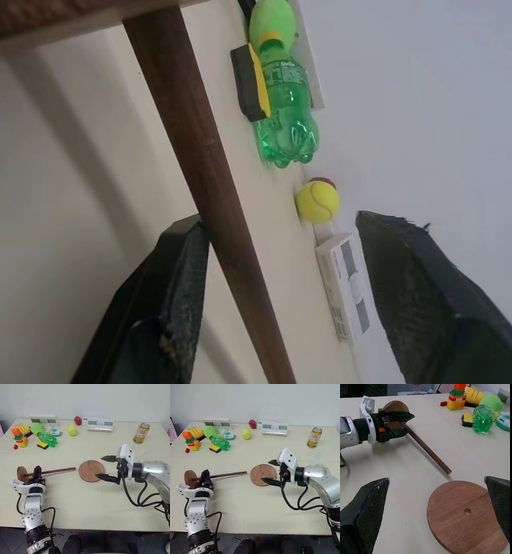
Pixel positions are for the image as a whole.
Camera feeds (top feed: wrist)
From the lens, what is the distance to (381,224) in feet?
0.282

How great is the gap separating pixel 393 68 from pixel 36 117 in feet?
1.895

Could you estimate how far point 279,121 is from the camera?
0.322 meters

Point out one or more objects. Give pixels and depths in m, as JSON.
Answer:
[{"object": "pole", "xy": [209, 177], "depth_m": 0.082}]

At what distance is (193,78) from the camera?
0.235 feet

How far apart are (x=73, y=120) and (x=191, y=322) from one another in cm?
7.1

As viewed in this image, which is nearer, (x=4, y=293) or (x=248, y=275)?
(x=4, y=293)

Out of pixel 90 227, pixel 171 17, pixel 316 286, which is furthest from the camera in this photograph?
pixel 316 286

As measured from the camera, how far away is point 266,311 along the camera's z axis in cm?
11.3

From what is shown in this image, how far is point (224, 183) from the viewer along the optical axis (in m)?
0.084

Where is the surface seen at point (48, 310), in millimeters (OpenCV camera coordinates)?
(-49, 28, 74)

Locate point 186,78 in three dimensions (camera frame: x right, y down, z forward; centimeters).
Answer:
(-1.6, -2.6, 7.1)

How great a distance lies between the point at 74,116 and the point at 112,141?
0.052ft

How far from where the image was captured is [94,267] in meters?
0.089

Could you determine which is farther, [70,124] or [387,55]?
[387,55]

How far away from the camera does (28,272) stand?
72 millimetres

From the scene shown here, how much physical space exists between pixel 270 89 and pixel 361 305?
0.417 metres

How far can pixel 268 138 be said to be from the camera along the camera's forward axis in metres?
0.326
